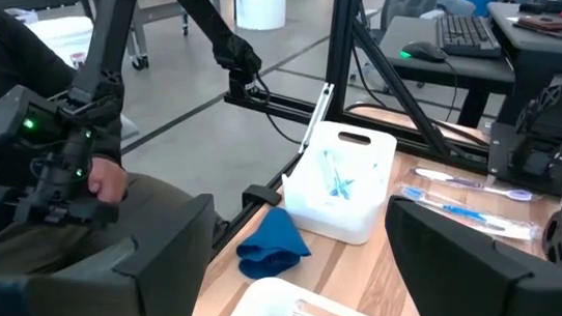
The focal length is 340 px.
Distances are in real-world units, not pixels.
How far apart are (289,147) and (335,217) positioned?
5.768ft

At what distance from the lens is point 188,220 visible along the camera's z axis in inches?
3.30

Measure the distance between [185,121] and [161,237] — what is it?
8.160 ft

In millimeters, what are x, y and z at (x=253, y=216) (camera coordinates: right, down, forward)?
(-42, 87, 509)

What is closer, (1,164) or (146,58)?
(1,164)

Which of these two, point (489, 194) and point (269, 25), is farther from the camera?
point (269, 25)

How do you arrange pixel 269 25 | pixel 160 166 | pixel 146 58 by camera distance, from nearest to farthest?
pixel 160 166, pixel 146 58, pixel 269 25

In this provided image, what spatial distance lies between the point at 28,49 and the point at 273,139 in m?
1.750

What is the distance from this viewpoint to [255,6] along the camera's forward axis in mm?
4179

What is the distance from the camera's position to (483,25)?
113.6 centimetres

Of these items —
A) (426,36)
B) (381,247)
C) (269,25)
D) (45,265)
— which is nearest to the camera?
(381,247)

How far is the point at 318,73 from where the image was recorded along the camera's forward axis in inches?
128.02

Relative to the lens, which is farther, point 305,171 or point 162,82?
point 162,82

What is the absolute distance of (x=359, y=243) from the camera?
18.49 inches

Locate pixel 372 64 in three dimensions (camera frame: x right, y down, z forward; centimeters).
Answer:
(16.7, -17.1, 61.7)

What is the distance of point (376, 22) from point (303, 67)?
0.870 metres

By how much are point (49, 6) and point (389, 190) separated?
12.617ft

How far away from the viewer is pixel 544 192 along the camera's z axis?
559 mm

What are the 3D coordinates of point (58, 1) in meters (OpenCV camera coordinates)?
(-2.194, -1.544, 3.184)

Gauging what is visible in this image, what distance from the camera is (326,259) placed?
0.450 meters

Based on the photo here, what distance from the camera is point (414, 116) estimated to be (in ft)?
2.047

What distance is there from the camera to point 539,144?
0.557m

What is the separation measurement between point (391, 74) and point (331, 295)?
0.402m
